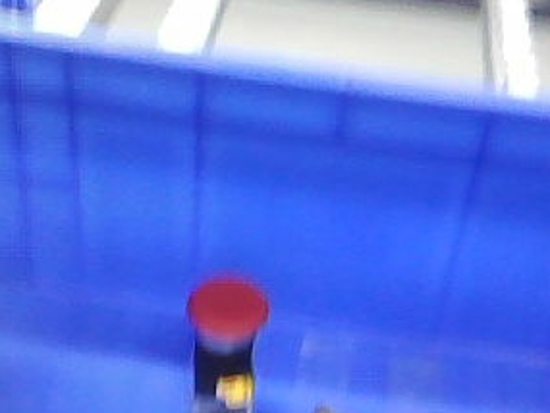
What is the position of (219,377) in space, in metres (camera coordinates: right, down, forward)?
(-0.027, 0.082, 0.451)

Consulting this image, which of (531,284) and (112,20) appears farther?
(112,20)

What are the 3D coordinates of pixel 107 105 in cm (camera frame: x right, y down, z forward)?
(-8.1, -4.9, 46.4)

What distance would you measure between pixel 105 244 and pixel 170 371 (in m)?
0.08

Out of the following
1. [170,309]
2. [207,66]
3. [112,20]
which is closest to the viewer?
[207,66]

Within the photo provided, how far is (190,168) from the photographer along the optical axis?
0.48m

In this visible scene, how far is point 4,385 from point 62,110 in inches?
5.59

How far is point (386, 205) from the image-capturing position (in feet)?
1.55

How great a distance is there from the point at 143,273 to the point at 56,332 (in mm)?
56

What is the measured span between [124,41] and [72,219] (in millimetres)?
106

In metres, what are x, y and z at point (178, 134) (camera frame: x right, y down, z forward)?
(-0.047, -0.035, 0.467)

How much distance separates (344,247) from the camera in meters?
0.49

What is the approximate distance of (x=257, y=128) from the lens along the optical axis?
45.9 centimetres

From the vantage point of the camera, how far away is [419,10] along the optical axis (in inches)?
40.86

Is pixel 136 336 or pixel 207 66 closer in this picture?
pixel 207 66

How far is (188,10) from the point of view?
84.6 cm

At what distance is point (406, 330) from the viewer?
1.700 feet

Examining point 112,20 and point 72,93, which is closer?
point 72,93

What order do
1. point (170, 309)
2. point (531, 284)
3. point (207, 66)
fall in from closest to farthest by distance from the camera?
1. point (207, 66)
2. point (531, 284)
3. point (170, 309)

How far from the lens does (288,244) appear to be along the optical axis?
19.53 inches

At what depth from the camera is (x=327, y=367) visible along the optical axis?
507 millimetres

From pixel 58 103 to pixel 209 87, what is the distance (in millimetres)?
77

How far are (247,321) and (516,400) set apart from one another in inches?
6.38
